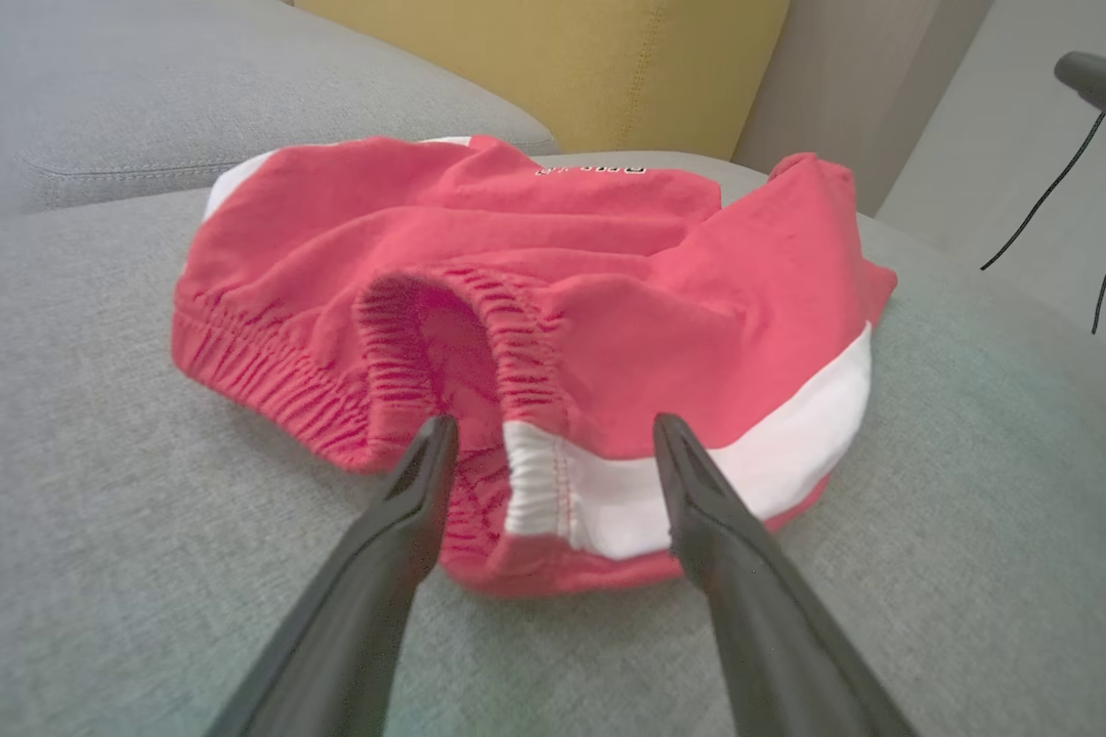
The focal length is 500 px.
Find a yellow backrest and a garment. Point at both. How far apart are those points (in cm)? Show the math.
Yellow backrest: at (631, 73), depth ≈ 60.7 cm
Garment: at (431, 277), depth ≈ 10.7 cm
Gap in the image plane ≈ 38.7 cm
Depth gap = 60.7 - 10.7 = 50.0 cm
Distance = sqrt(gap in the image plane^2 + depth gap^2) = sqrt(38.7^2 + 50.0^2) = 63.2 cm
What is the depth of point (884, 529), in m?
0.155
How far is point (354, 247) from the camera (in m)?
0.145
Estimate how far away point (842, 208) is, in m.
0.228
